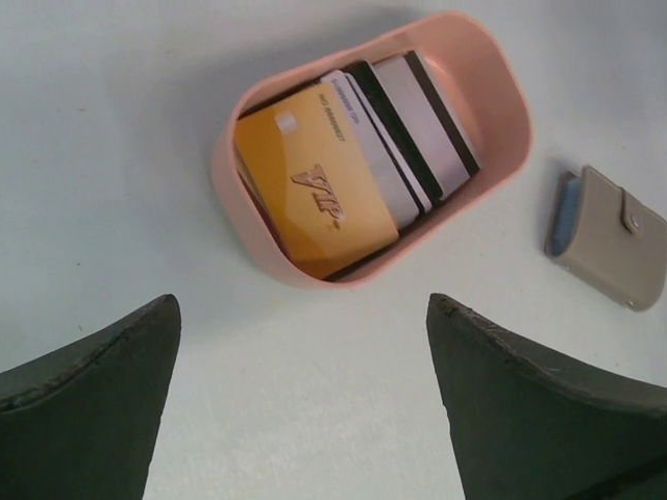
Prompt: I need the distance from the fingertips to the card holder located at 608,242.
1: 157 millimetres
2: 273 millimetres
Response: 2

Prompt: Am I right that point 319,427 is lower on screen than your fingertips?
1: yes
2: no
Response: 1

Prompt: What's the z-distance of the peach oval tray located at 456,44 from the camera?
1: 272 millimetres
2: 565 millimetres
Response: 1

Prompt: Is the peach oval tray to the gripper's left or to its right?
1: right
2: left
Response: 1

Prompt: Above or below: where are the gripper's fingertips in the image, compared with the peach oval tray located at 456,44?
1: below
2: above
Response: 1

